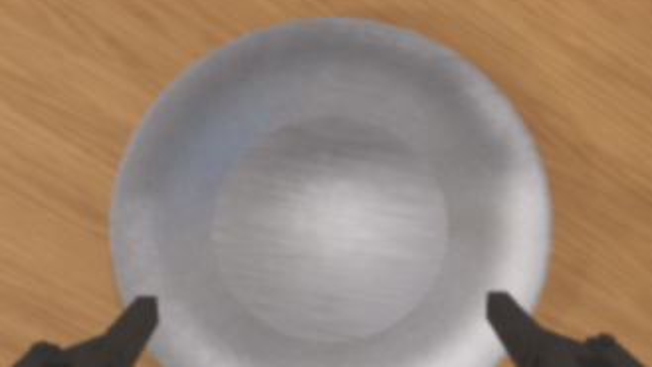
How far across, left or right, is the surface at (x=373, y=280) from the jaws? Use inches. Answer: About 1.1 in to the right.
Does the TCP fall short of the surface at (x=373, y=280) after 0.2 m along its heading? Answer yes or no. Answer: No
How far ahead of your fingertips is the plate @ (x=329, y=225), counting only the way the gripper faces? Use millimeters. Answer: Around 81 mm to go.
